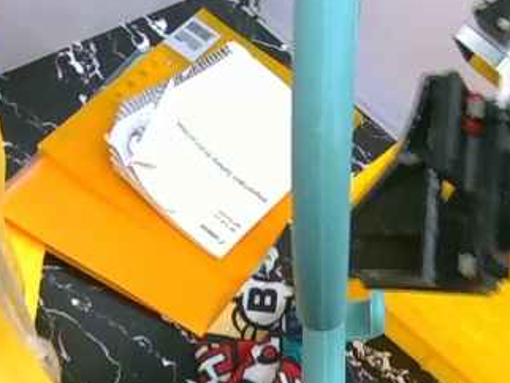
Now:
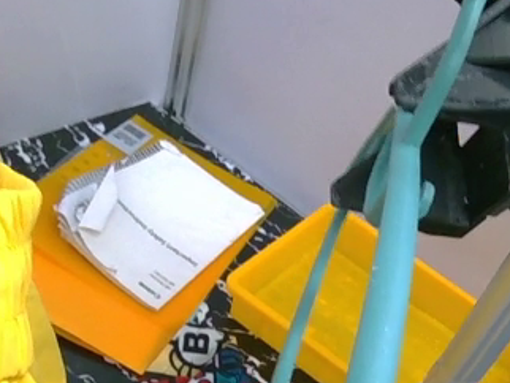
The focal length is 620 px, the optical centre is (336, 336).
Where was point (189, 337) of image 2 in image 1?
[254, 294]
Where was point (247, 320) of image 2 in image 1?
hidden
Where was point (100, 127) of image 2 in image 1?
[161, 24]
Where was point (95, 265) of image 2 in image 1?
[153, 205]
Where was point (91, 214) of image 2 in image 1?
[145, 144]
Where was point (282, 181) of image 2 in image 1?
[369, 89]
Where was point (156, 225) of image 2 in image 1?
[221, 152]
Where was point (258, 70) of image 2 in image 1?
out of view
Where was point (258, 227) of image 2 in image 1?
hidden
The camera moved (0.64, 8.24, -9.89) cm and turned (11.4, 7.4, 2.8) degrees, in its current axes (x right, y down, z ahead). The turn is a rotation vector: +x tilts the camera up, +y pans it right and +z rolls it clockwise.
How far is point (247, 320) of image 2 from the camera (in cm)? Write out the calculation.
In image 1: hidden, so can't triangulate
Estimated depth ≈ 73.5 cm
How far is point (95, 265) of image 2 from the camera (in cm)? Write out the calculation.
In image 1: (153, 205)
Lens distortion: small
Without the rotation = (153, 205) rotated by (-11.4, -7.4, -2.8) degrees = (63, 338)
Shift in y = 338 − 265 = 73 px
Pixels from centre = 338 − 336 = 2 px
Depth = (focal length × move down − pixels from centre × move ahead) / shift = (620 × 8.24 − 2 × (-9.89)) / 73 = (5108.8 − (-19.78)) / 73 = 5128.58 / 73 = 70.3 cm
